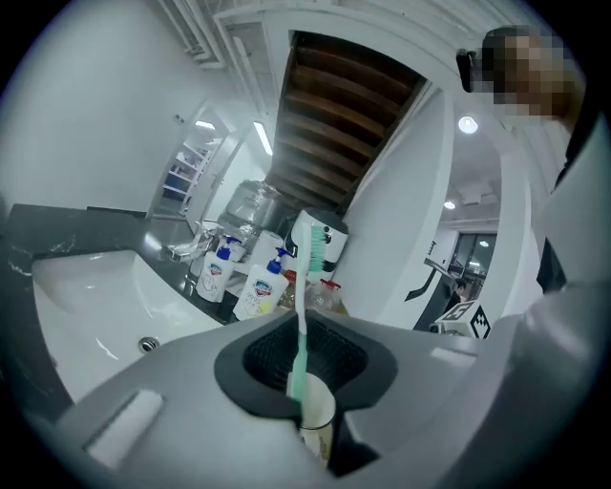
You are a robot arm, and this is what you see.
Question: Please tell me whether the surface at (184, 222) or the surface at (284, 170) is farther from the camera.
Answer: My answer is the surface at (184, 222).

Question: camera to the surface at (393, 138) distance pls
Answer: Approximately 1.47 meters.

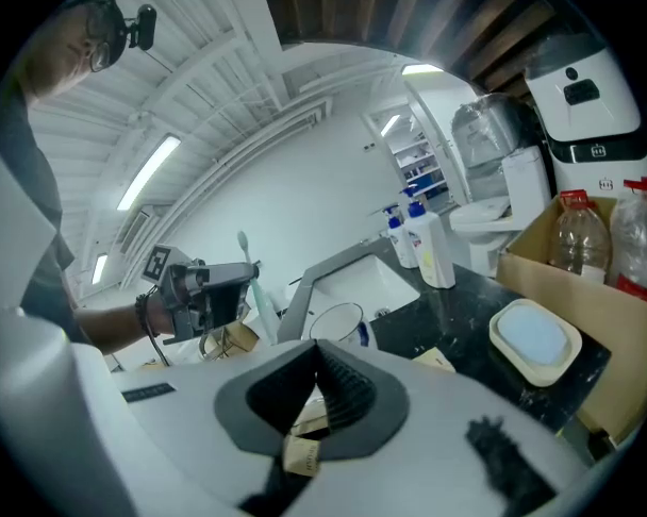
Question: Please tell me whether the surface at (454, 350) or the surface at (250, 218) is farther from the camera.
Answer: My answer is the surface at (250, 218).

Question: camera to the surface at (424, 199) distance pls
Answer: Approximately 3.88 meters.

